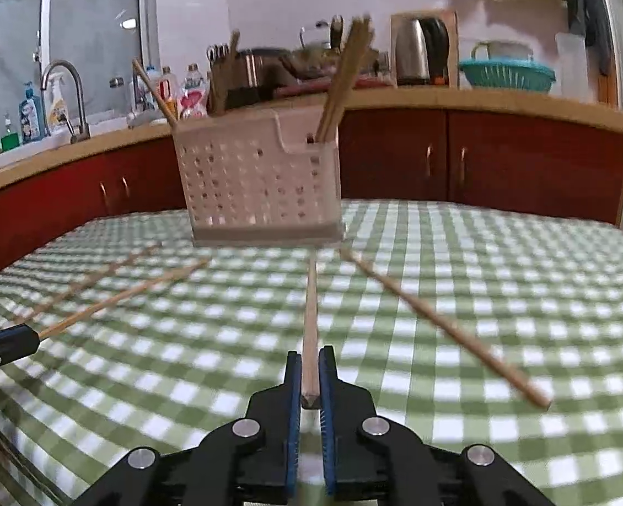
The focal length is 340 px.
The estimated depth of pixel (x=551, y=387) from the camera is 14.3 cm.
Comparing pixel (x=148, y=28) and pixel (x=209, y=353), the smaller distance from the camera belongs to pixel (x=209, y=353).
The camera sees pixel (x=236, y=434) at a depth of 7.0 cm.
